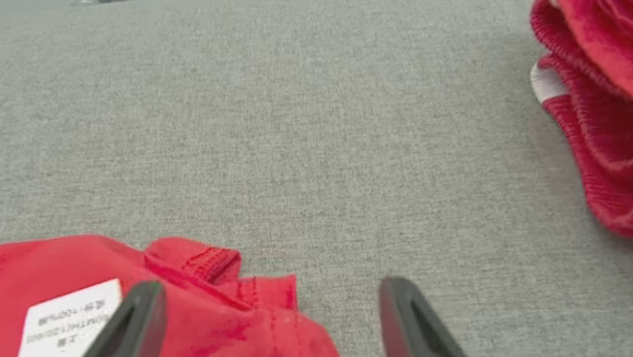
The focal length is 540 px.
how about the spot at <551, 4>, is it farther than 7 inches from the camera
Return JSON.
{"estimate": true}

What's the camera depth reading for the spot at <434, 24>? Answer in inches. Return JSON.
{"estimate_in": 12.0}

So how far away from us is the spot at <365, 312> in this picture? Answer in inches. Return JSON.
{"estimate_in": 6.8}

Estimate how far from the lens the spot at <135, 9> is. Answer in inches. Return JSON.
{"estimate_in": 13.3}

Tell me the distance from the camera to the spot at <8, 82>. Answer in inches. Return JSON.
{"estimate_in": 10.7}

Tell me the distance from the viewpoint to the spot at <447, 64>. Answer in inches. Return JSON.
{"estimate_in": 10.8}

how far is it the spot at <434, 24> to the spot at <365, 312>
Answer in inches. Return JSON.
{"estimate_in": 7.3}

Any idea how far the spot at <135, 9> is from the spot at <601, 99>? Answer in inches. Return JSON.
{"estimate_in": 10.2}

